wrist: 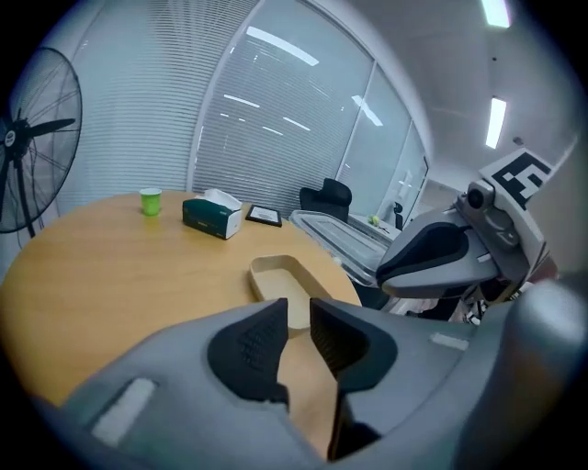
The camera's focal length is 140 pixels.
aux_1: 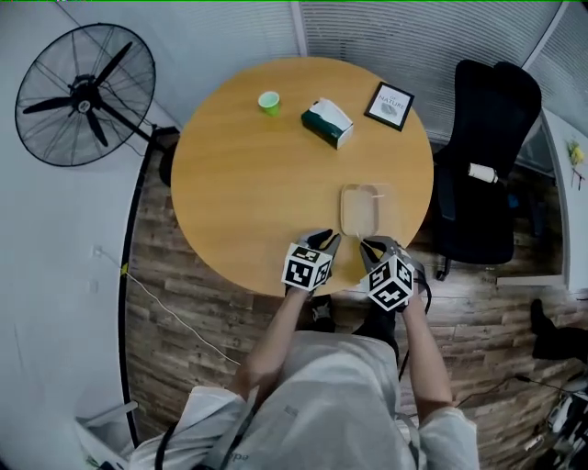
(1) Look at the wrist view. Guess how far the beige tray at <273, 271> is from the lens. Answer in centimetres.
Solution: The beige tray at <273, 271> sits about 31.0 centimeters away.
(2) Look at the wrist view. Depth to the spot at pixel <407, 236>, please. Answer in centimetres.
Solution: Estimated at 12.1 centimeters.
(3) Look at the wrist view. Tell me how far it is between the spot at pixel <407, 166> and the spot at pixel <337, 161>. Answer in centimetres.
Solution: Around 173.6 centimeters.
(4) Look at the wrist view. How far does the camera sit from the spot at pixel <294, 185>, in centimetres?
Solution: 102.4 centimeters, roughly.
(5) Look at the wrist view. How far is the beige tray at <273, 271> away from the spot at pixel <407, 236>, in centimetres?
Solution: About 26.5 centimeters apart.
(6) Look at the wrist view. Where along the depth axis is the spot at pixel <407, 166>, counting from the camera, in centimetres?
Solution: Looks like 181.9 centimeters.
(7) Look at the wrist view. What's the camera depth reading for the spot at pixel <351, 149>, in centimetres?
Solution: I'd estimate 110.4 centimeters.
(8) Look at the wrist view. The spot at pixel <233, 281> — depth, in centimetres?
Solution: Its depth is about 25.5 centimeters.
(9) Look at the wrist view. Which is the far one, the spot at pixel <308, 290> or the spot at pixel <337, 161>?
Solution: The spot at pixel <337, 161>, by depth.
